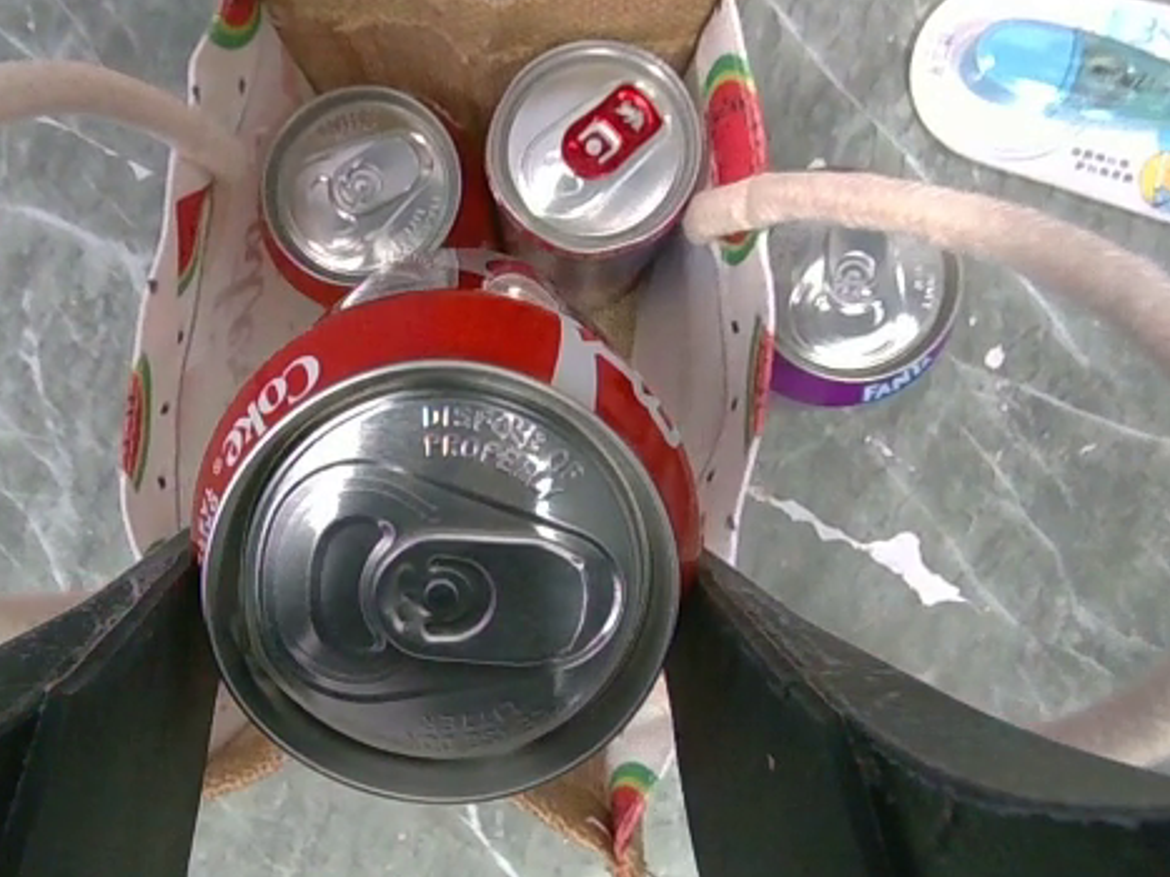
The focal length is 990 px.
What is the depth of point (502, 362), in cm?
10.8
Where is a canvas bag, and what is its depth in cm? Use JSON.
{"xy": [309, 23], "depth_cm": 25.3}
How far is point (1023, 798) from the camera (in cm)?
6.1
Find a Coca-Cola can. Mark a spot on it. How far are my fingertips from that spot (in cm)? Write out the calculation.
Where the fingertips would meet: at (469, 561), depth ≈ 14.9 cm
Coca-Cola can: at (372, 181), depth ≈ 26.0 cm
Forward = object depth - fingertip depth = 26.0 - 14.9 = 11.1 cm
Right of the fingertips ≈ -2.5 cm
Down from the fingertips ≈ -8.7 cm
Straight-line distance = √(forward² + right² + down²) = √(11.1² + (-2.5)² + (-8.7)²) = 14.3 cm
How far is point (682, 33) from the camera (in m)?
0.228
